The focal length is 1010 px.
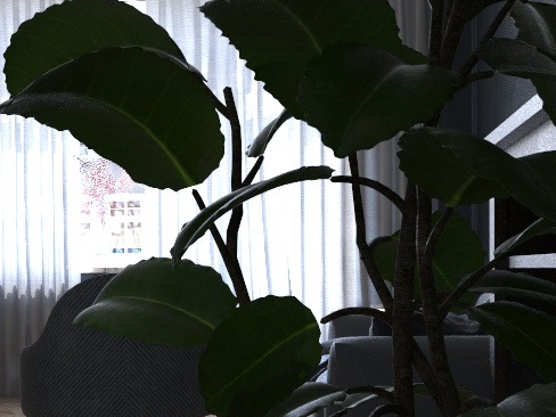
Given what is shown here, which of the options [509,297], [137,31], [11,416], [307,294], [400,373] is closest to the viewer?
[400,373]

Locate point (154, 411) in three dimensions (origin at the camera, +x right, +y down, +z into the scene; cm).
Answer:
(-37, 61, 297)

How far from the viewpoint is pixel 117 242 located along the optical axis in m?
6.83

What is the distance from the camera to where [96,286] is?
291cm

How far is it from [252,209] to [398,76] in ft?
18.2

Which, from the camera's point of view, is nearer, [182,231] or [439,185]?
[439,185]

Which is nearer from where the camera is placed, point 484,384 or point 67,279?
point 484,384

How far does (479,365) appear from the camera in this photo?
3.07 meters

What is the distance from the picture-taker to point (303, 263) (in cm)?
632

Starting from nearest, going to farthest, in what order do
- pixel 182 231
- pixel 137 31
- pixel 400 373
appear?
pixel 182 231 → pixel 400 373 → pixel 137 31

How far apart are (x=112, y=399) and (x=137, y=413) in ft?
0.28

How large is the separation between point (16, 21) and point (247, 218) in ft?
6.43

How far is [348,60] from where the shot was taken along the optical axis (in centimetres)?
77

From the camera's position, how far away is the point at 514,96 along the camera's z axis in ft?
16.7

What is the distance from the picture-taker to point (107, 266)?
6640 millimetres

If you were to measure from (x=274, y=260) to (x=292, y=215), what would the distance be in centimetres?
31

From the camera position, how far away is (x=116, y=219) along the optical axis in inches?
269

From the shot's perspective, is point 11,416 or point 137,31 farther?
point 11,416

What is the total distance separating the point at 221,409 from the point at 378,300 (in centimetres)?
557

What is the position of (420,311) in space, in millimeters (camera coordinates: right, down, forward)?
(487, 353, 3473)

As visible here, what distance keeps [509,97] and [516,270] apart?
7.79 feet

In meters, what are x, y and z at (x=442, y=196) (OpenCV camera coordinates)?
(0.12, -0.01, 0.77)

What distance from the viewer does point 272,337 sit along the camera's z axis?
0.86 meters
